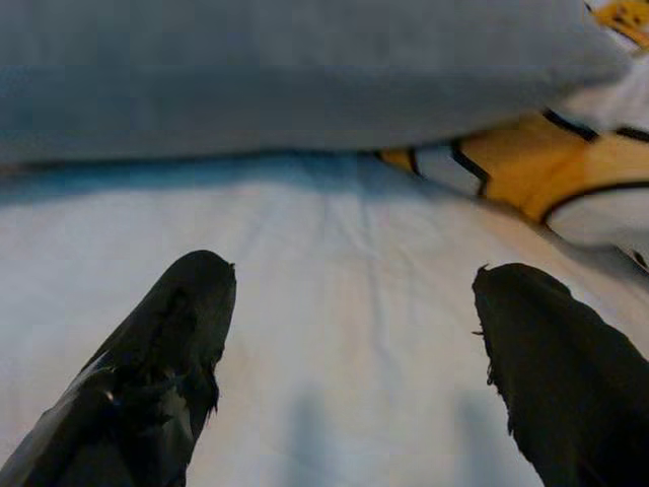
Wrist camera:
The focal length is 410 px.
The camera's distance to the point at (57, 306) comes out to 0.214 metres.
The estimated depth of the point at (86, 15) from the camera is 0.183 metres.
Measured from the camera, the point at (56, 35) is 0.185 metres away.
